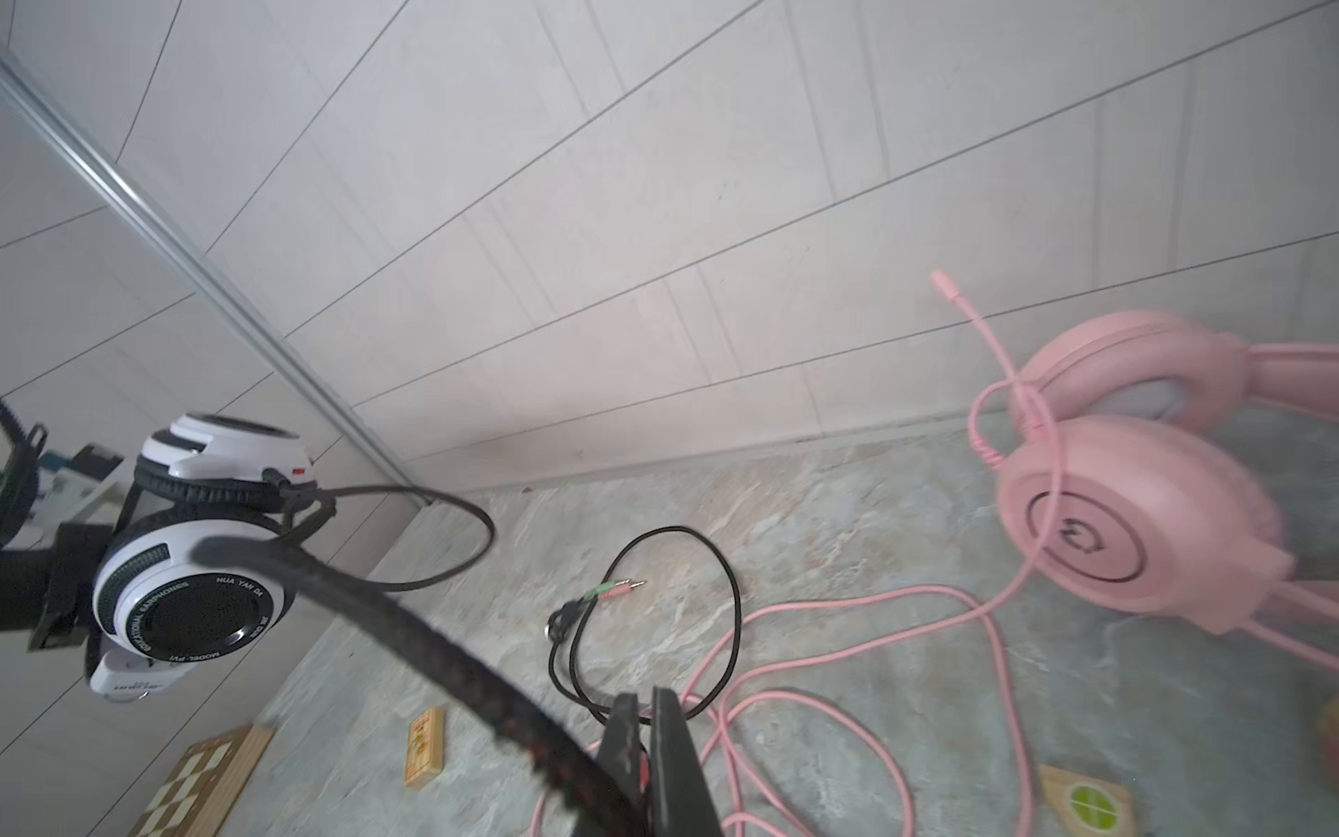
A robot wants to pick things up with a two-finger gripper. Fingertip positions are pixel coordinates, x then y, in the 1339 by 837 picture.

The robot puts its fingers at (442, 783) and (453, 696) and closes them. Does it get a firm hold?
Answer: No

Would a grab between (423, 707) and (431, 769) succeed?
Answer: No

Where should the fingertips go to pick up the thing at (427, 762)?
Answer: [[400, 765], [457, 727]]

